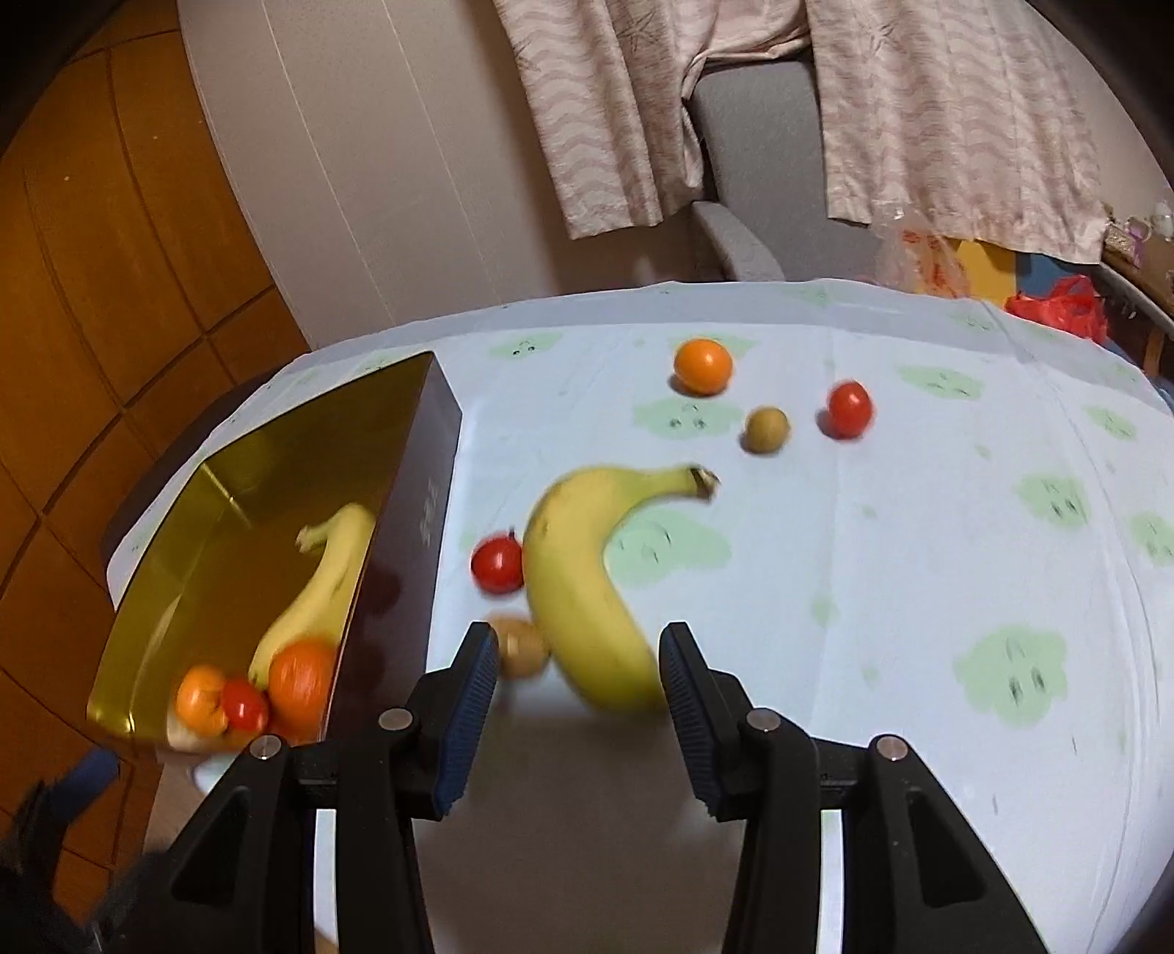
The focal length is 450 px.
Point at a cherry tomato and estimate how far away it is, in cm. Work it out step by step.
Position in the image: (497, 562)
Edge pixels: (495, 533), (498, 596)
Apparent size = sqrt((498 - 495)^2 + (596 - 533)^2) = 63 px
Actual size ≈ 2.7 cm
Depth = focal length * actual size / apparent size = 450 * 2.7 / 63 = 19.3 cm
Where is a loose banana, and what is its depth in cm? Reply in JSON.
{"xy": [588, 580], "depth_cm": 16.0}
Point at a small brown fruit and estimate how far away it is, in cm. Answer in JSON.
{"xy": [523, 646], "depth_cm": 15.7}
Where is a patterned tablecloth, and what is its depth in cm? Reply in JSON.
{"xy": [918, 514], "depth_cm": 16.9}
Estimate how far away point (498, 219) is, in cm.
106.3
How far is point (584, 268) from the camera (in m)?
1.149
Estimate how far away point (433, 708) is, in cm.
8.0
